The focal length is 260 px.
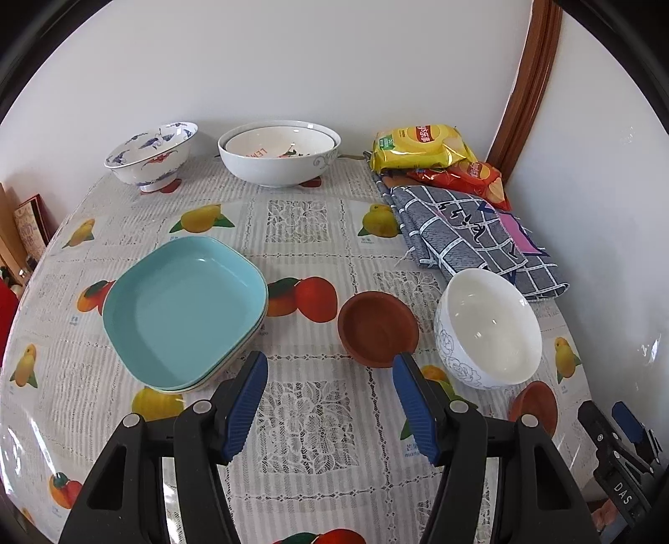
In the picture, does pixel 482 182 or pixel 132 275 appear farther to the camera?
pixel 482 182

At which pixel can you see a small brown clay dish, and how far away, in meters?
(379, 329), 0.222 meters

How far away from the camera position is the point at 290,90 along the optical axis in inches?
14.74

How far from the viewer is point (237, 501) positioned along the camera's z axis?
0.14 meters

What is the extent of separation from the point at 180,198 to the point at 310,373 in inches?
12.91

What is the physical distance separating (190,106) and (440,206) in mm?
495

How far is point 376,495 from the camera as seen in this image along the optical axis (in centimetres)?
15.2

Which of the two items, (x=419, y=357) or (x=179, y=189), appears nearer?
(x=419, y=357)

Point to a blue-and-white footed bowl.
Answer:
(153, 155)

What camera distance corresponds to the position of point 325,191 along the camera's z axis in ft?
1.24

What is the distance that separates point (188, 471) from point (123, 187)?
20.97 inches

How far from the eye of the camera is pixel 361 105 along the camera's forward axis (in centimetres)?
41.5

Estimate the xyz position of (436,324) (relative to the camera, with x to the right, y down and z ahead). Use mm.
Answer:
(94, 29, 214)

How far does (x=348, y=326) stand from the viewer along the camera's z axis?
0.21 m

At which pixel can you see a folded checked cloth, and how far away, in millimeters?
(468,230), 320 millimeters

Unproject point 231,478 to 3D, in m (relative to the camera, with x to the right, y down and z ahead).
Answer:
(-0.075, 0.143, 0.147)

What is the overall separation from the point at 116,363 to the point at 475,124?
2.540ft

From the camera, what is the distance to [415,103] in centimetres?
41.4

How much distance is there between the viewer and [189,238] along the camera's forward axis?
9.20 inches

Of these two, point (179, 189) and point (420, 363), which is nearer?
point (420, 363)
